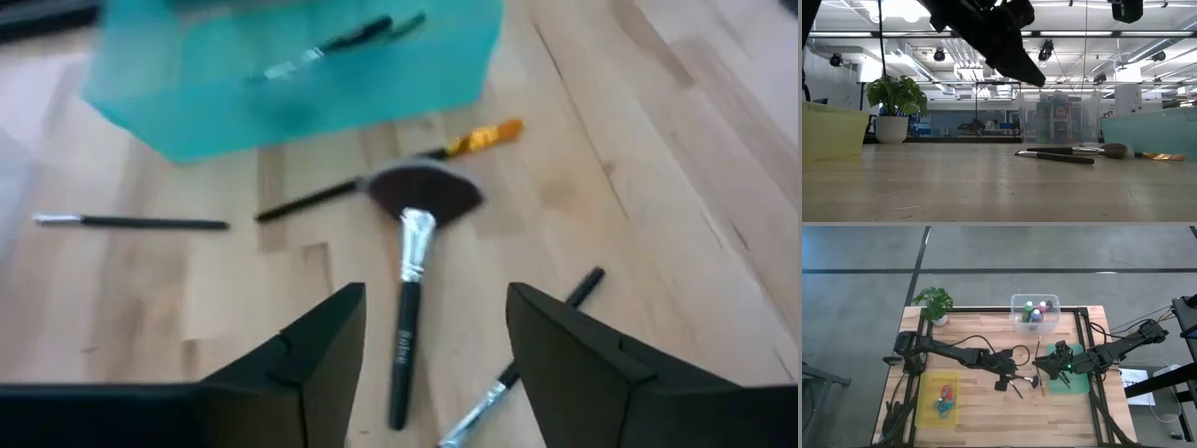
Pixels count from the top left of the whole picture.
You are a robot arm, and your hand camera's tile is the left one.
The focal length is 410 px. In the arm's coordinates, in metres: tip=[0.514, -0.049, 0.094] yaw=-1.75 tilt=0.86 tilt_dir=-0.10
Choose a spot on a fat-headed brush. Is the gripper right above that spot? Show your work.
Fat-headed brush: pixel (409, 269)
Spot straight below the gripper: (444, 370)
Error right in the picture ~ -0.016 m
Error up in the picture ~ 0.054 m
Picture right, in the arm's axes = (cos(yaw), sin(yaw)) = (cos(-1.75), sin(-1.75)) = (-0.178, -0.984)
Picture up, in the arm's axes = (-sin(yaw), cos(yaw)) = (0.984, -0.178)
Move = error right * picture right + error up * picture up = -0.016 * (-0.178, -0.984) + 0.054 * (0.984, -0.178) = (0.056, 0.006) m
New position = tip + move = (0.514, -0.049) + (0.056, 0.006) = (0.570, -0.043) m
Distance to move = sqrt(0.056**2 + 0.006**2) = 0.056 m
Lined up (within 0.02 m)? 0.056 >= 0.02, so no
